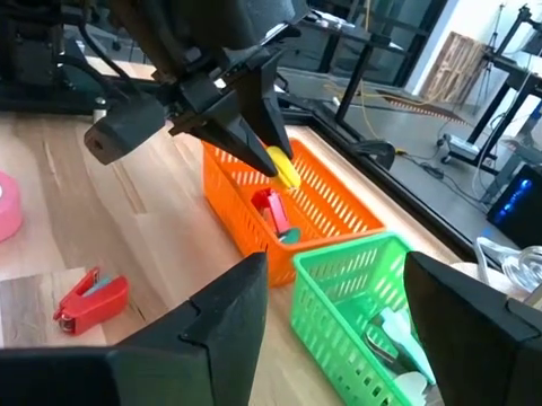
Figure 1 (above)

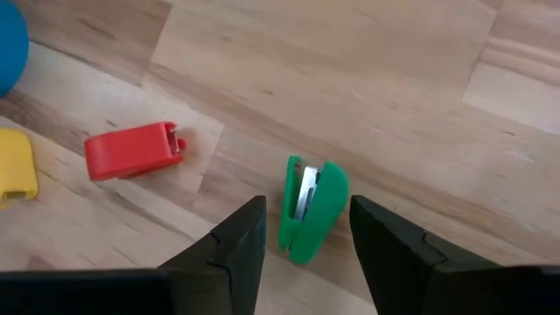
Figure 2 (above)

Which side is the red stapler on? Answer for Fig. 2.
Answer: Left
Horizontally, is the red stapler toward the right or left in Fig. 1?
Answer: Left
